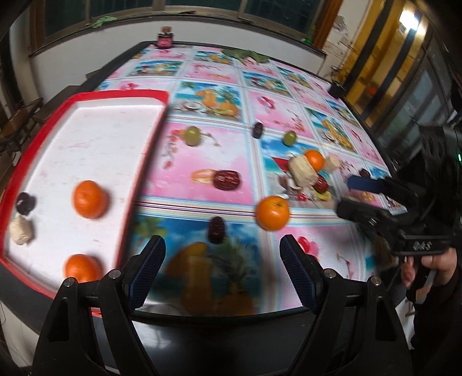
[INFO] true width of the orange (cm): 3.7
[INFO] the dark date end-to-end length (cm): 2.6
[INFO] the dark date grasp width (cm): 1.7
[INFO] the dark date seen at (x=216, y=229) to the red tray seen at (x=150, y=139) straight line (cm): 12.1
